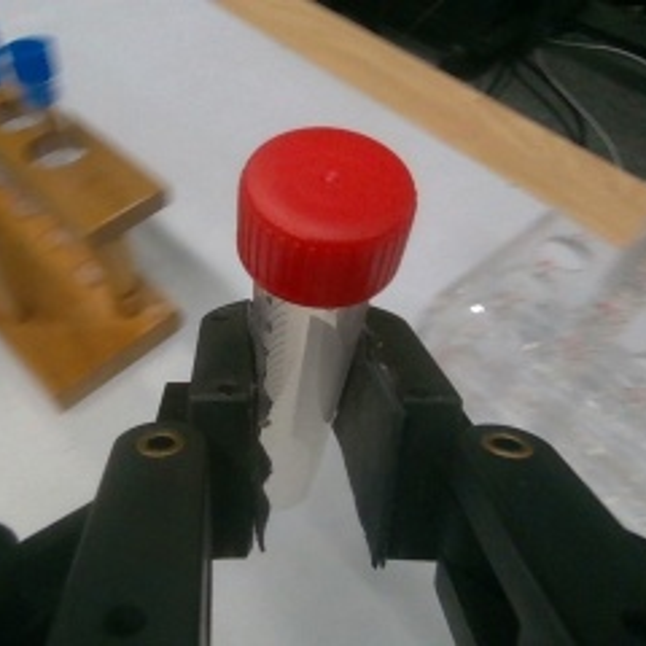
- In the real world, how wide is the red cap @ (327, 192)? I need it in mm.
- 17 mm
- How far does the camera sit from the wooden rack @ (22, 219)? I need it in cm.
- 29.7 cm
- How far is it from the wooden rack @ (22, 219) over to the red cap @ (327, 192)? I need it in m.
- 0.268 m
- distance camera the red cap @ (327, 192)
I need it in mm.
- 61 mm
